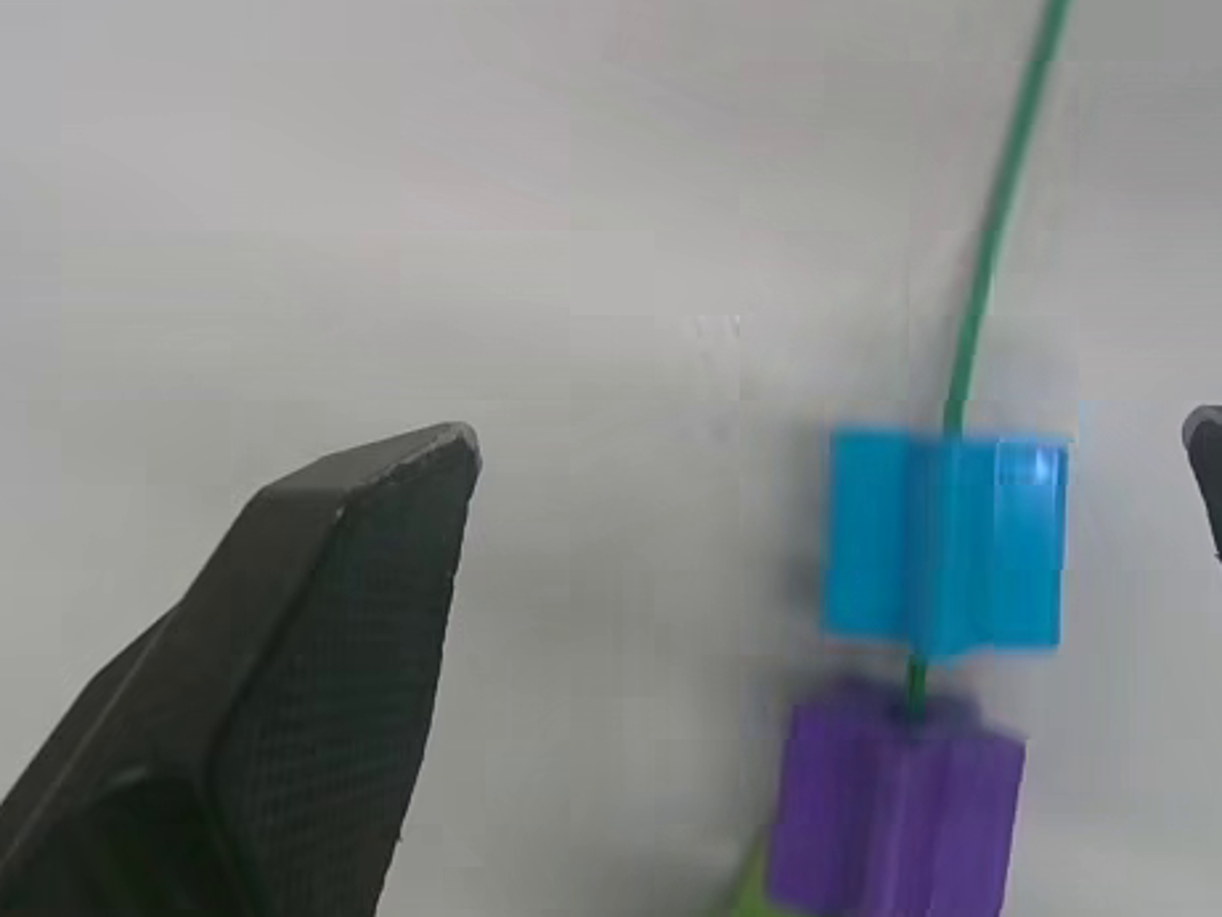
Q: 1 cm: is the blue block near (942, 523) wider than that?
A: yes
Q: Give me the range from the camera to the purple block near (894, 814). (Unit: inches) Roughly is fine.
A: approximately 5 in
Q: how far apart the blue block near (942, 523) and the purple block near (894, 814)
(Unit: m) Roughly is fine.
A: approximately 0.04 m
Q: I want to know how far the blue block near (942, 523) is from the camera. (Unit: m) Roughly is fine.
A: approximately 0.13 m
